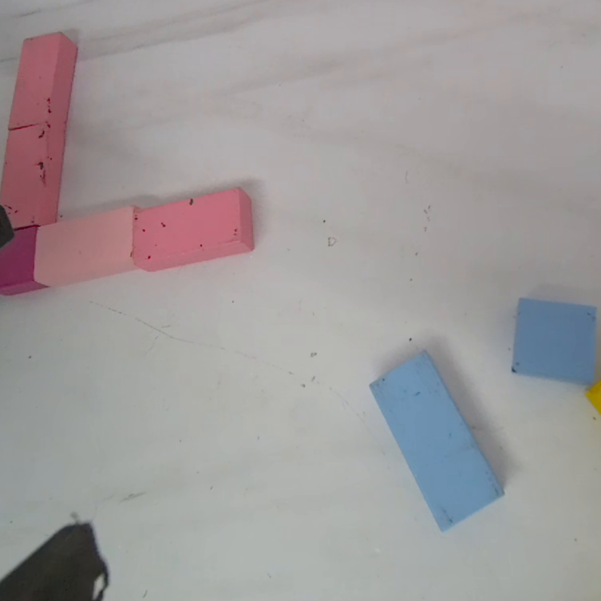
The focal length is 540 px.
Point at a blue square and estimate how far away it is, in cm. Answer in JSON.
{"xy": [554, 328], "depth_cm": 21.9}
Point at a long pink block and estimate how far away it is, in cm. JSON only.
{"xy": [203, 228], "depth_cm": 27.0}
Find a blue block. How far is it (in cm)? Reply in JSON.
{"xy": [431, 431], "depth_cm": 22.0}
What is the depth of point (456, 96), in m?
0.275
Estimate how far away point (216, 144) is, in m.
0.300
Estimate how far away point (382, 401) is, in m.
0.228
